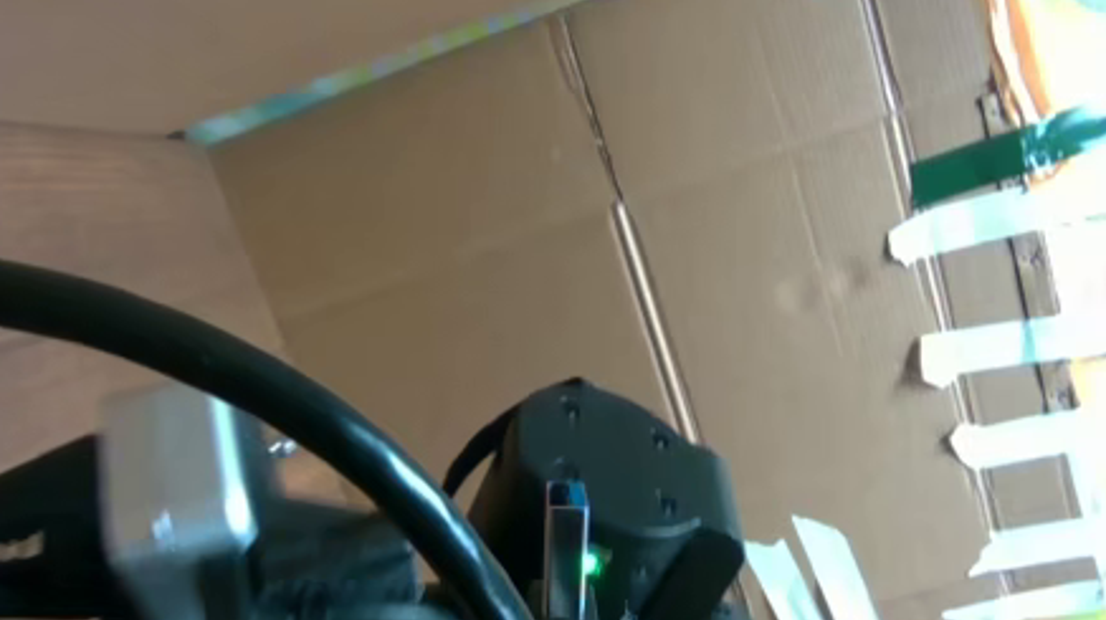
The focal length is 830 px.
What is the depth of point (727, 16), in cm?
86.8
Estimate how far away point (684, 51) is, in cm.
88.1
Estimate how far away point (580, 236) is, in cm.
93.8
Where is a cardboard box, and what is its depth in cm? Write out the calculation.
Location: (596, 201)
Endpoints: (571, 11), (768, 540)
Size in pixels = √((768 − 571)² + (540 − 11)²) = 564 px
Actual size ≈ 64.8 cm
Distance from the camera = focal length × actual size ÷ size in pixels = 830 × 64.8 ÷ 564 = 95.4 cm
